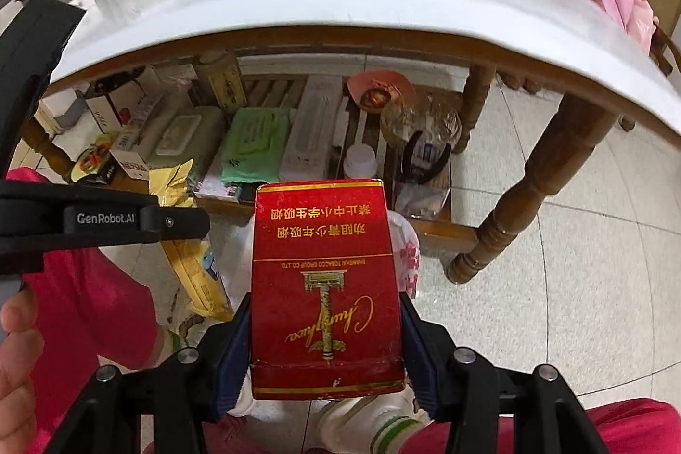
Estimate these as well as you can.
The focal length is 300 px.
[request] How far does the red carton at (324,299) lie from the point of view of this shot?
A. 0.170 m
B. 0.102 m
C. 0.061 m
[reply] B. 0.102 m
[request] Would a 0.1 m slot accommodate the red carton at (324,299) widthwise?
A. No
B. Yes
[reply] B. Yes
